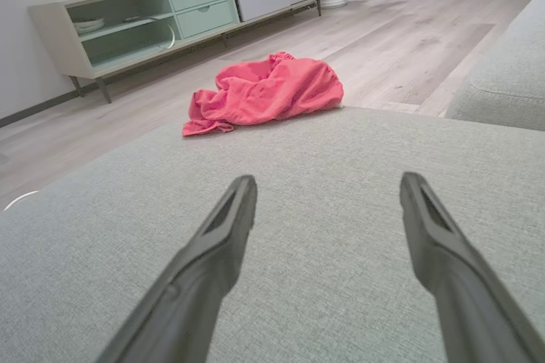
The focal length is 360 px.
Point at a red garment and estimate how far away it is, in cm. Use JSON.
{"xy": [282, 86], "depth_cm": 47.3}
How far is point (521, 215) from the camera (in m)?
0.24
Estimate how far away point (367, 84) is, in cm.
154.8
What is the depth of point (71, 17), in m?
1.74
